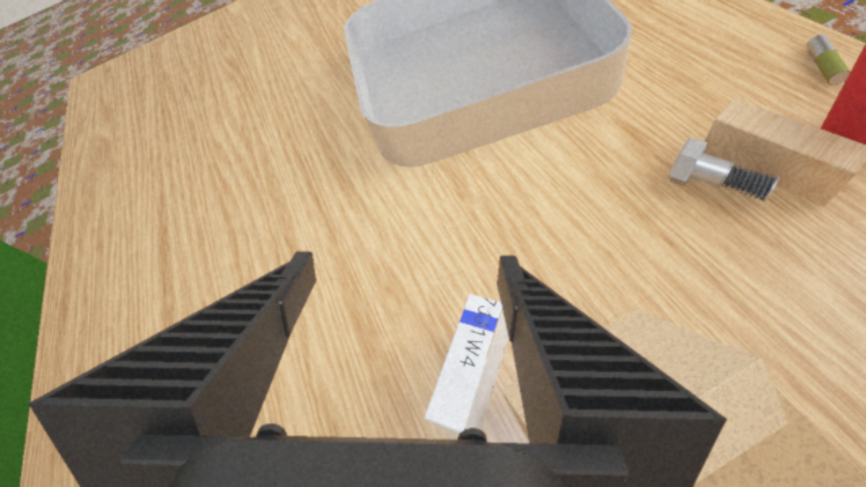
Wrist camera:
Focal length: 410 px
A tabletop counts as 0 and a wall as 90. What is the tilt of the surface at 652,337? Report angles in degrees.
47
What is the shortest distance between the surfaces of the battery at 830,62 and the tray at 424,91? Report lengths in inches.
6.0
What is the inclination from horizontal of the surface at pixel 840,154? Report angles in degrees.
0
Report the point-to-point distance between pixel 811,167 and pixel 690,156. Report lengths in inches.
2.9
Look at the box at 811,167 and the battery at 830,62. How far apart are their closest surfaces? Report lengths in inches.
3.6
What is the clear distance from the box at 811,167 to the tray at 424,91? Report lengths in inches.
3.7
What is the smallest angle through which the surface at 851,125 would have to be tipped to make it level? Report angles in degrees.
83
